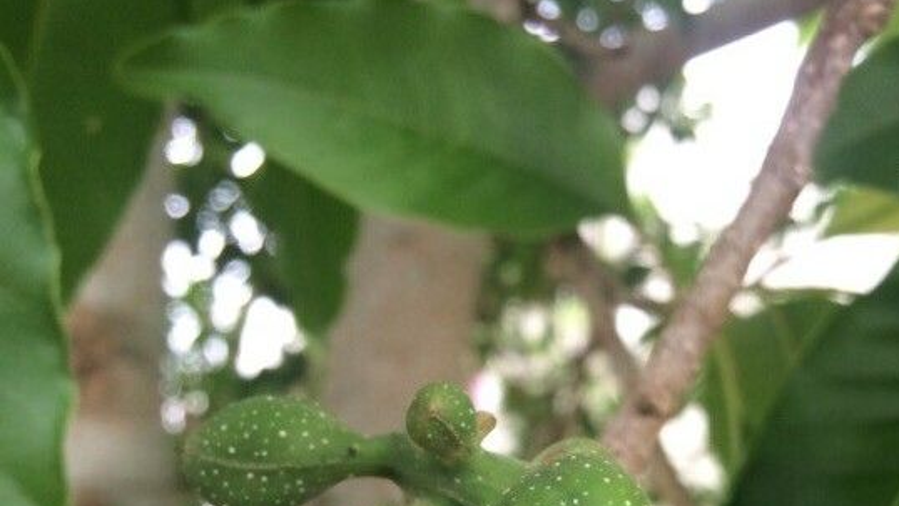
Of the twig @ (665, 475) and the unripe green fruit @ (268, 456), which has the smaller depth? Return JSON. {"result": "unripe green fruit"}
